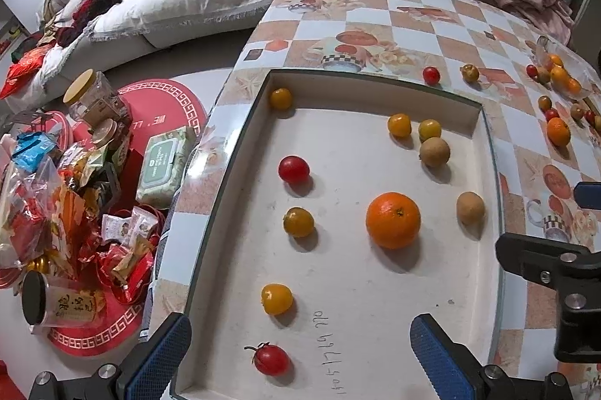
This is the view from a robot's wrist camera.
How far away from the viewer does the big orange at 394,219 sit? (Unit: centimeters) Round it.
16 centimeters.
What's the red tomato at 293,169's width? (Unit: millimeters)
24 millimeters.
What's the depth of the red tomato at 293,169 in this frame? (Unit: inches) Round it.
8 inches.
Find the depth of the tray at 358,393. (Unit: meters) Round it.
0.16 meters.
